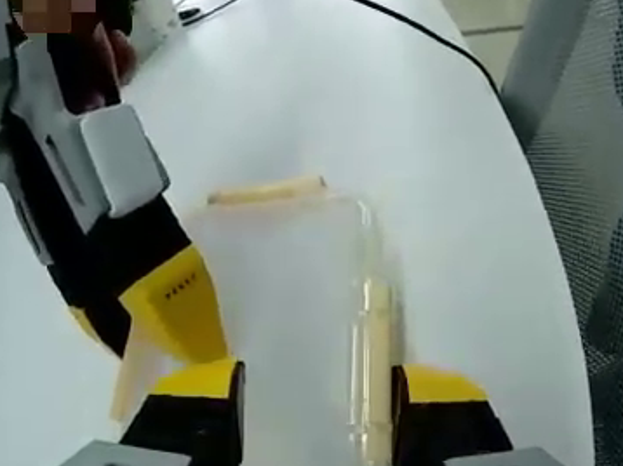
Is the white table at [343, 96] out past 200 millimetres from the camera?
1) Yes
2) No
1)
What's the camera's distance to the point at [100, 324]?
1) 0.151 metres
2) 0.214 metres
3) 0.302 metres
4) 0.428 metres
1)
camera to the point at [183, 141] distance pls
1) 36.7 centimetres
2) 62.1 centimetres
1)
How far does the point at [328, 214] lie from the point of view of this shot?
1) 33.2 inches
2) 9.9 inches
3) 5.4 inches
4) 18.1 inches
2)
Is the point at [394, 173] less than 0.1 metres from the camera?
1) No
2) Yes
1)
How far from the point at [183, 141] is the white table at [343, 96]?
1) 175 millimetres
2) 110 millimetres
1)
